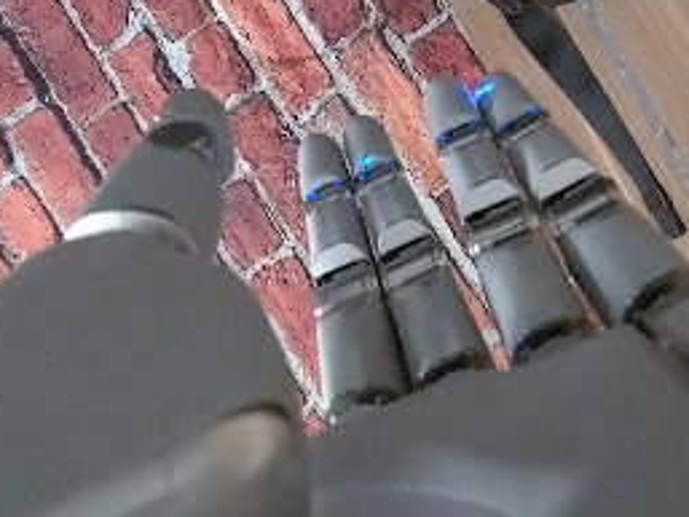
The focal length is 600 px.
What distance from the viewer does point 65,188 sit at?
680 millimetres

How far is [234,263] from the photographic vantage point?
66.4 centimetres

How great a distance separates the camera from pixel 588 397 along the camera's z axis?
0.214 feet

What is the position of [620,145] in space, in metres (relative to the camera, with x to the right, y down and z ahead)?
(0.194, -0.073, 0.404)

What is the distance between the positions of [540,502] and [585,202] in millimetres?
62

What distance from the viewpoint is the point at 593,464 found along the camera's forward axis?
0.059 meters

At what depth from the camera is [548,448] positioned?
6.2 centimetres

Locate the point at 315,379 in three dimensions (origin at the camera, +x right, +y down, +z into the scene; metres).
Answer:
(-0.030, 0.119, 0.654)

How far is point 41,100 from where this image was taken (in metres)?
0.681

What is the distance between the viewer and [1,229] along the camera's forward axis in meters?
0.688

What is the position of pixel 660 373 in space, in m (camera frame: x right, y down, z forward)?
(0.035, 0.012, 0.066)

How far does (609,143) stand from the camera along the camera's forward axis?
410 millimetres

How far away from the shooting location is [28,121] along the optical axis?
0.683m

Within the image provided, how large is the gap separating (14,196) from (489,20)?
1.776ft

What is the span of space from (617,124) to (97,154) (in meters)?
0.540

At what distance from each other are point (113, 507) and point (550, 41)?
0.424 meters
